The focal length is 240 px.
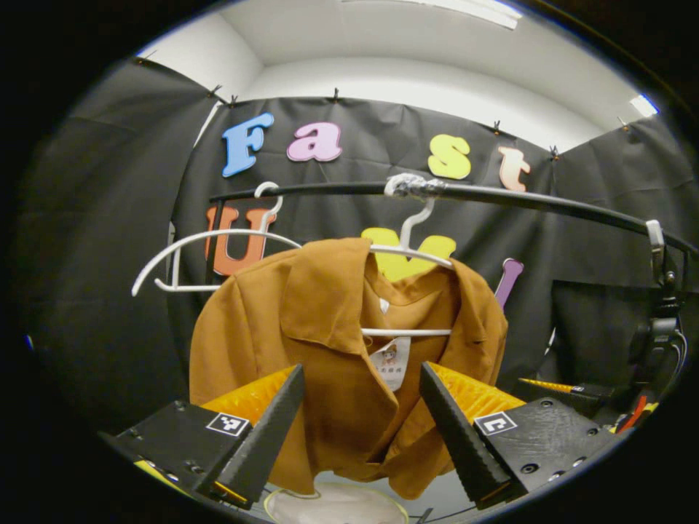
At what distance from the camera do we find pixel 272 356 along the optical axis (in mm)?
185

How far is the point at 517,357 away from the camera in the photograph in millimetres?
691

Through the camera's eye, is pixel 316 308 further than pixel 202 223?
No

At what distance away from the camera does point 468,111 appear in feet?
2.412

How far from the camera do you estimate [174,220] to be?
0.750m

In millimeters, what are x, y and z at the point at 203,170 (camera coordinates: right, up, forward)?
(-632, 440, 767)

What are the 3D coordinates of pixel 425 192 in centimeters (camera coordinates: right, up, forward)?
(7.2, 7.7, 20.5)

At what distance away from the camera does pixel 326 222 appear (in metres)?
0.751

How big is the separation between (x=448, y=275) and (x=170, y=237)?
99.3 cm

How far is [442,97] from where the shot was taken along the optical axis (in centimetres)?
74.7

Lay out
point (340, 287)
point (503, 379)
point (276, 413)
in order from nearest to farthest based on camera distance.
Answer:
point (276, 413)
point (340, 287)
point (503, 379)

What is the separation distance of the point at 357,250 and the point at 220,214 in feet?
1.147

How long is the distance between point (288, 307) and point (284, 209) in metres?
0.649

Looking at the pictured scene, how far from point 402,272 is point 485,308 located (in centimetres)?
48.2

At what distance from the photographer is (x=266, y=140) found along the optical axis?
2.568ft

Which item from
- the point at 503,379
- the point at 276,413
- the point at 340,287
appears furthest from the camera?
the point at 503,379

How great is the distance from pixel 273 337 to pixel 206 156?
101.4 cm

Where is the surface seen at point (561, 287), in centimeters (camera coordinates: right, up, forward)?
(85.4, -11.8, 63.5)

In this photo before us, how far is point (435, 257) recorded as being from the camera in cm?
22.3

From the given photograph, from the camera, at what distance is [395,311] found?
0.786ft

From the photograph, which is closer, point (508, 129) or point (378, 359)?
point (378, 359)

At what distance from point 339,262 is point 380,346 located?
0.109 meters
